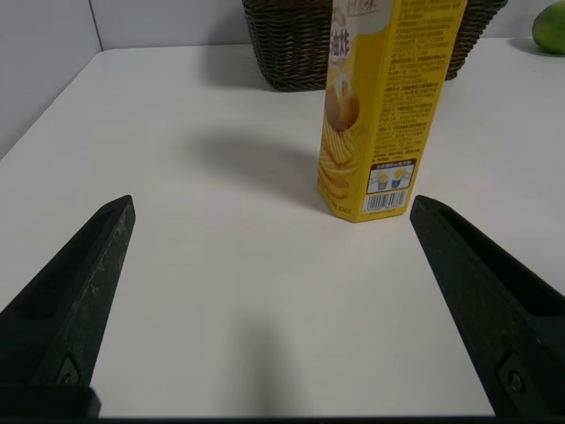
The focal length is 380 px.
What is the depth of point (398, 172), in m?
0.253
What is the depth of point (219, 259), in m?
0.261
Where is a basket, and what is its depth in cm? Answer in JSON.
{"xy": [287, 22], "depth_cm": 38.8}
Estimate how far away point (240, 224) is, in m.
0.286
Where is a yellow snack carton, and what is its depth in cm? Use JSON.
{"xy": [392, 34], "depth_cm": 19.4}
